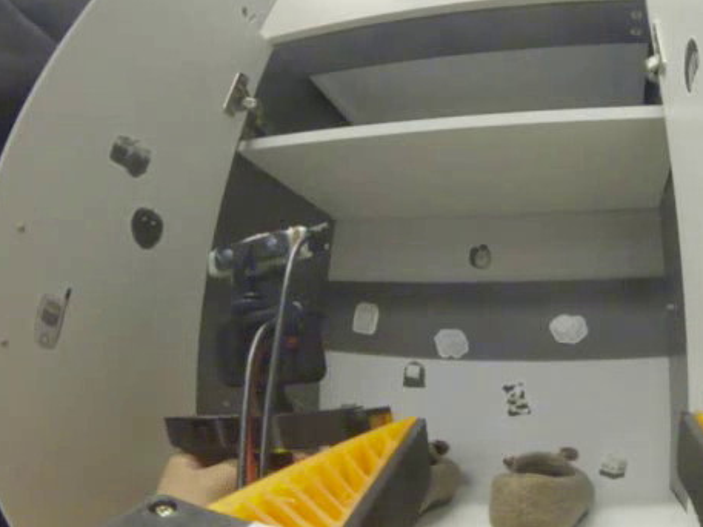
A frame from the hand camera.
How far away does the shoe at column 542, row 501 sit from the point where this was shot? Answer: 35.7 cm.
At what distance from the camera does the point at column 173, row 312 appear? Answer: Approximately 48.0 cm.
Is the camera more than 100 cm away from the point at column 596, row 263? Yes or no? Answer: no
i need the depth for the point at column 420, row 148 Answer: About 52.2 cm.
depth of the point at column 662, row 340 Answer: 51.7 cm, roughly.
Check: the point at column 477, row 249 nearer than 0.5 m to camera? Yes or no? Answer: no
